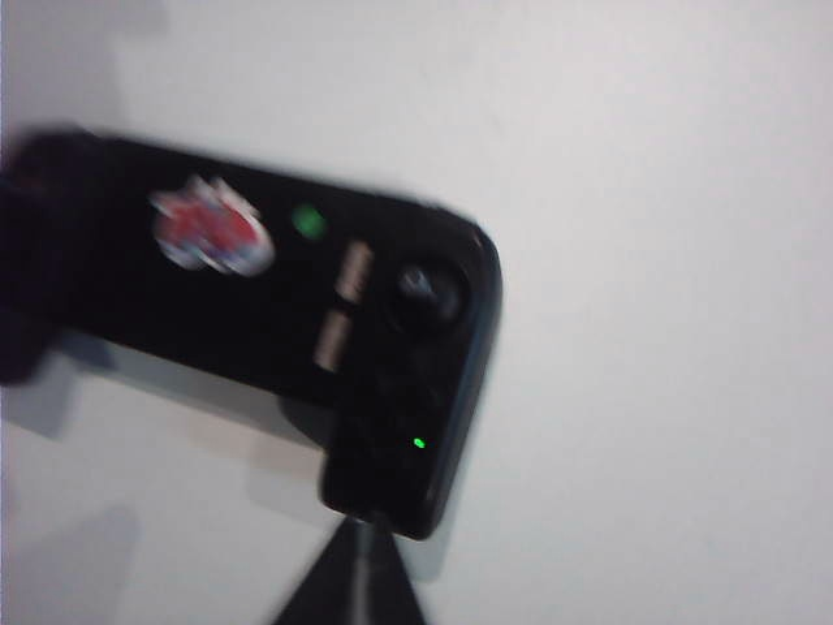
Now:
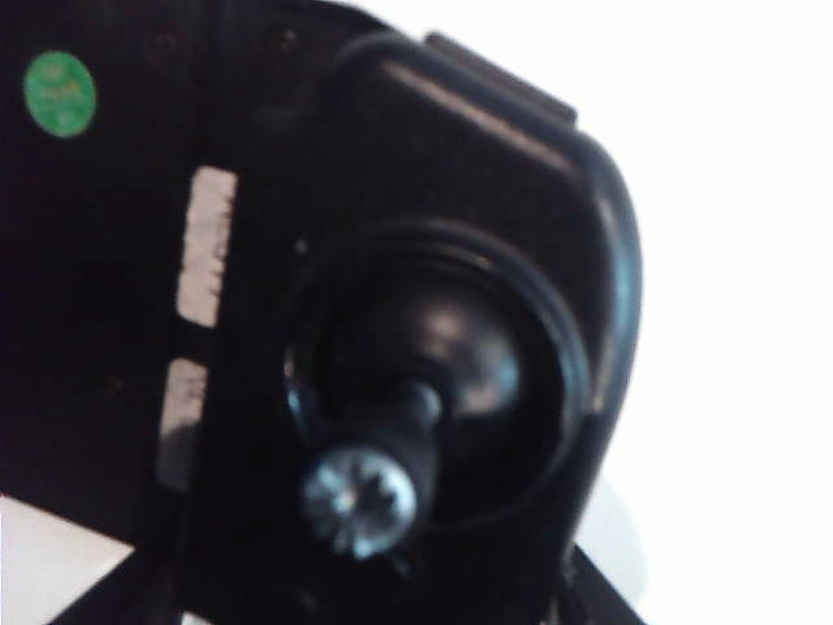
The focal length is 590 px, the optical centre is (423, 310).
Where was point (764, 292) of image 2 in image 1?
[577, 294]
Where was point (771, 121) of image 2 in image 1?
[571, 227]
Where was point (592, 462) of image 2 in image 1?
[493, 322]
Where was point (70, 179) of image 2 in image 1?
[307, 240]
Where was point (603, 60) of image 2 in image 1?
[507, 206]
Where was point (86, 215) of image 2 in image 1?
[310, 254]
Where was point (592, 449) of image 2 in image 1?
[493, 317]
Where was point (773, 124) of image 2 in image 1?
[572, 228]
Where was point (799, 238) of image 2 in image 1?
[588, 271]
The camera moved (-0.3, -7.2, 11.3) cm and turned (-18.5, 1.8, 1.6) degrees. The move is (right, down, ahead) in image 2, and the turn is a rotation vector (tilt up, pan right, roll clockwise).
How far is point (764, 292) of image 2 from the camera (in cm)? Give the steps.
In image 1: (577, 294)
Lens distortion: small
With the camera's turn undone = (577, 294) rotated by (18.5, -1.8, -1.6) degrees = (563, 91)
Parallax in x = 563 - 764 = -201 px
Pixels from centre = 563 - 423 = 140 px
Depth = (focal length * move right - pixels from centre * move ahead) / parallax = (590 * (-0.3) - 140 * 11.3) / (-201) = (-177 - 1582) / (-201) = -1759 / (-201) = 8.8 cm
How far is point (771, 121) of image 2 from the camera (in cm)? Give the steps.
In image 1: (571, 227)
Lens distortion: small
With the camera's turn undone = (571, 227) rotated by (18.5, -1.8, -1.6) degrees = (561, 13)
Parallax in x = 561 - 771 = -210 px
Pixels from centre = 561 - 423 = 138 px
Depth = (focal length * move right - pixels from centre * move ahead) / parallax = (590 * (-0.3) - 138 * 11.3) / (-210) = (-177 - 1559.4) / (-210) = -1736.4 / (-210) = 8.3 cm
